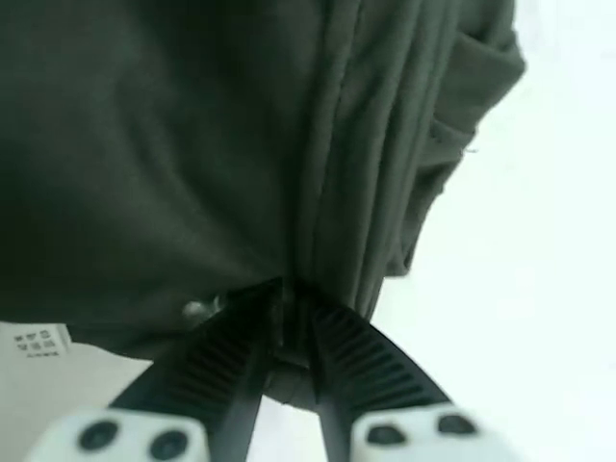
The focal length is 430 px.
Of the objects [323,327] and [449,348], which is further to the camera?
[449,348]

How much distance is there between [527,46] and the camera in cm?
10.6

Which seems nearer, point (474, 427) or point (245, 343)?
point (474, 427)

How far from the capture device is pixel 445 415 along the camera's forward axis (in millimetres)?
78

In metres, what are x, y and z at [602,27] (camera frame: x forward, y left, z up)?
(0.105, -0.069, 0.050)

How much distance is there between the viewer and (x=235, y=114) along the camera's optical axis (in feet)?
0.354

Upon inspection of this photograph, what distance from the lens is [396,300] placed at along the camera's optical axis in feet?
0.413

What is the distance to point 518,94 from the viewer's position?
11.0 cm

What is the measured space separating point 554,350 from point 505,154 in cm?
6.1

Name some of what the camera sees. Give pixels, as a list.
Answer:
- black shirt (165, 155)

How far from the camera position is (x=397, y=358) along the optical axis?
0.096 meters

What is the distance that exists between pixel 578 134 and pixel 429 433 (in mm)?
85

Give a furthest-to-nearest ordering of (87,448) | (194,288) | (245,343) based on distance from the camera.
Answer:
(194,288)
(245,343)
(87,448)

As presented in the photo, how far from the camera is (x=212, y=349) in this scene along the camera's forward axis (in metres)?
0.098

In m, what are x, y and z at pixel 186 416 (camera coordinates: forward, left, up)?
(0.080, 0.024, -0.034)

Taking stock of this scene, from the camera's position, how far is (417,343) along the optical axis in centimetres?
12.9

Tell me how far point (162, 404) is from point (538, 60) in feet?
0.377

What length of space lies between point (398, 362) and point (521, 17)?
86 mm
